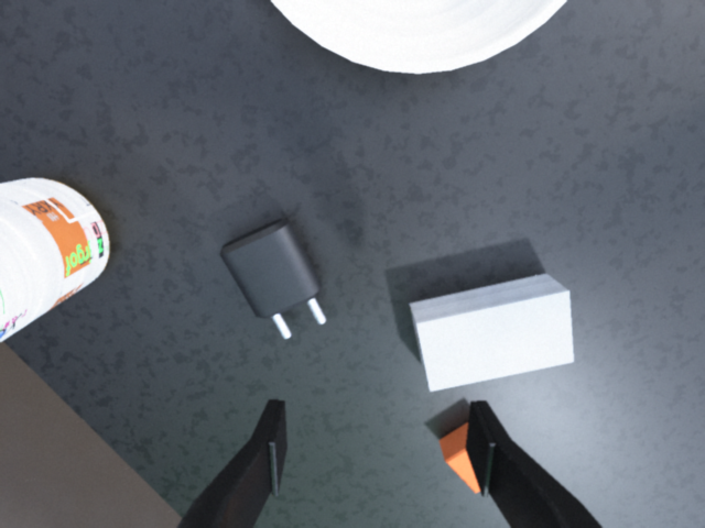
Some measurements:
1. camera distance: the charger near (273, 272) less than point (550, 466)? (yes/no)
yes
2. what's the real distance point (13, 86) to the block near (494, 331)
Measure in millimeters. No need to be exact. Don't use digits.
two hundred thirty-two millimetres
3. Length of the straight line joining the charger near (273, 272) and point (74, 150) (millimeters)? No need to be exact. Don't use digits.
one hundred two millimetres
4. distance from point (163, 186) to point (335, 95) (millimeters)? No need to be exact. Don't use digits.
eighty-seven millimetres
